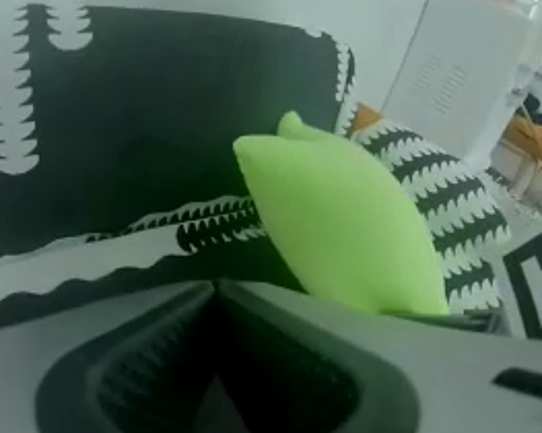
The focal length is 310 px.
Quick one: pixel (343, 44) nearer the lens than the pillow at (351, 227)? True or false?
False

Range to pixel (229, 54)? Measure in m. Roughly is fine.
Around 0.38m

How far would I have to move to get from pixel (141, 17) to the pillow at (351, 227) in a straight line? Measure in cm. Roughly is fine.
Around 33cm

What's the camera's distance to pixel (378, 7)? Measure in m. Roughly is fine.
Around 0.60m

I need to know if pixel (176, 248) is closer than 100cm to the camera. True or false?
True

